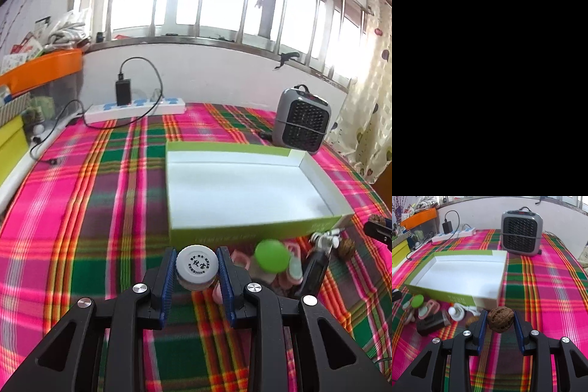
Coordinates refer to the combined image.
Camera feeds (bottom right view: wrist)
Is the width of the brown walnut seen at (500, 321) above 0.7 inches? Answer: Yep
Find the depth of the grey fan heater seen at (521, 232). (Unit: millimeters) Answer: 242 millimeters
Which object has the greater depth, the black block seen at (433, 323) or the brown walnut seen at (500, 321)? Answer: The black block
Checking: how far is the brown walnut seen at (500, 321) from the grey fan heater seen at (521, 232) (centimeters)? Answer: 23.5 centimeters
